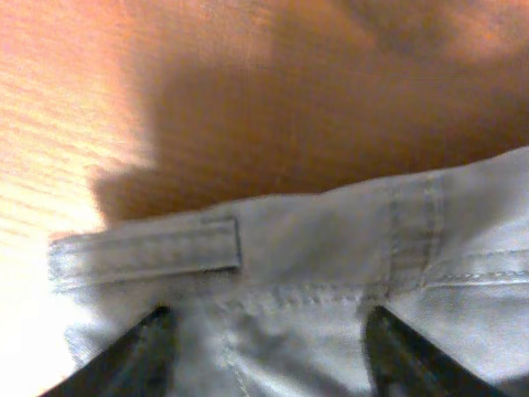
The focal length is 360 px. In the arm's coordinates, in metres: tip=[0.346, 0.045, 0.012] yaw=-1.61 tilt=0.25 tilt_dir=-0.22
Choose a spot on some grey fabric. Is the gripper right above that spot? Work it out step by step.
Grey fabric: pixel (474, 246)
Spot straight below the gripper: (266, 317)
Gap right in the picture: about 0.059 m
Gap up in the picture: about 0.019 m
Picture right, in the arm's axes = (cos(yaw), sin(yaw)) = (cos(-1.61), sin(-1.61)) = (-0.039, -0.999)
Picture up, in the arm's axes = (-sin(yaw), cos(yaw)) = (0.999, -0.039)
Move = gap right * picture right + gap up * picture up = 0.059 * (-0.039, -0.999) + 0.019 * (0.999, -0.039) = (0.017, -0.060) m
Goal = tip + move = (0.346, 0.045) + (0.017, -0.060) = (0.363, -0.015) m
Length of the move = sqrt(0.017^2 + (-0.060)^2) = 0.062 m
Lined up (within 0.02 m)? 0.062 >= 0.02, so no
